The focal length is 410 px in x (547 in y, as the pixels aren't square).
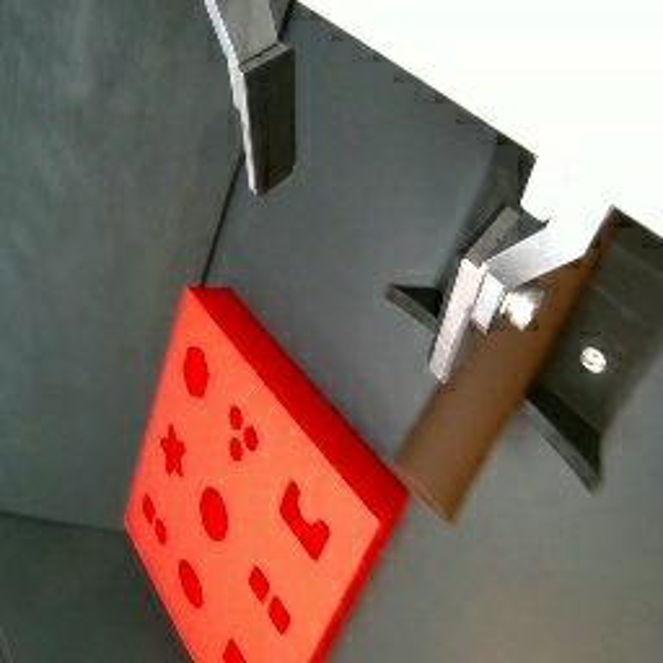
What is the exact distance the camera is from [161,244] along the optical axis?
0.397 meters

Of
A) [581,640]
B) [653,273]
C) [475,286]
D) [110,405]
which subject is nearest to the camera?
[475,286]

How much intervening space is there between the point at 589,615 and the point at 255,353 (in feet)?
0.866

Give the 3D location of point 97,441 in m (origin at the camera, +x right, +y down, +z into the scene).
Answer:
(-0.265, 0.094, 0.470)

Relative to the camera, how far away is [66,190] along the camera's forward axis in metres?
0.366

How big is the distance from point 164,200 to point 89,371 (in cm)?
17.1

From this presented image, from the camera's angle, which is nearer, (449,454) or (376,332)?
(449,454)

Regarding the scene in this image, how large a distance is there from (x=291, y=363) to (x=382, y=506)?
12.6 centimetres

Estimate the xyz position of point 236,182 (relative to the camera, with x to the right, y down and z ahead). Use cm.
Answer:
(-8.4, -11.0, 39.1)

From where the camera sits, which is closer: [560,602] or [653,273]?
[653,273]

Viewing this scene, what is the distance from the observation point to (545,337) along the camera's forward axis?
0.193m

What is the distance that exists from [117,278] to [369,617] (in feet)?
1.092

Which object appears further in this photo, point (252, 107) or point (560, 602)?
point (560, 602)

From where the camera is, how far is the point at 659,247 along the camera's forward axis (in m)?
0.204

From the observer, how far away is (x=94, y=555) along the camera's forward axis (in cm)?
49.6

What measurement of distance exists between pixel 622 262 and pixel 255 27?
212 millimetres

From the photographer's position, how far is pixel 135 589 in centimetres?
48.8

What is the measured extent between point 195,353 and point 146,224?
0.352 ft

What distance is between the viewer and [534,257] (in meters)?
0.095

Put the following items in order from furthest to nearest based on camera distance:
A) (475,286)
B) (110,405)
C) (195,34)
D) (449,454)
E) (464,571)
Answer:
(110,405), (195,34), (464,571), (449,454), (475,286)

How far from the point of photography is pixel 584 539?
0.240m

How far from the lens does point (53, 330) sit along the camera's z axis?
41.2 cm

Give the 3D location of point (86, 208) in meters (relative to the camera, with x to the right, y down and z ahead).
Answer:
(-0.221, -0.088, 0.374)
